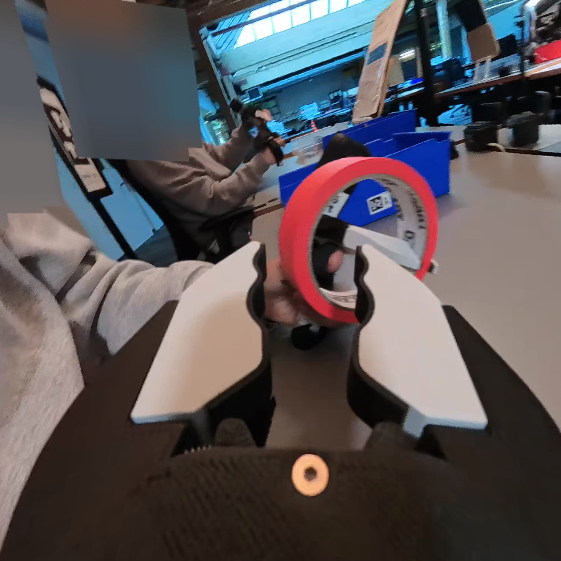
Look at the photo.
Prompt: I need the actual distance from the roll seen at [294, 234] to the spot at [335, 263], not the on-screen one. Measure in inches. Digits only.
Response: 3.1

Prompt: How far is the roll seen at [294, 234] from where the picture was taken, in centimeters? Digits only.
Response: 15.6

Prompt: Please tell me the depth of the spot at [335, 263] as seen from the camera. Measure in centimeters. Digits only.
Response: 22.5

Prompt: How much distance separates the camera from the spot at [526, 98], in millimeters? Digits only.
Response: 1740

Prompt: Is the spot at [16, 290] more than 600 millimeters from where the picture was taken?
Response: Nope.

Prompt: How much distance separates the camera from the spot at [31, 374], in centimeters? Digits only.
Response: 27.8

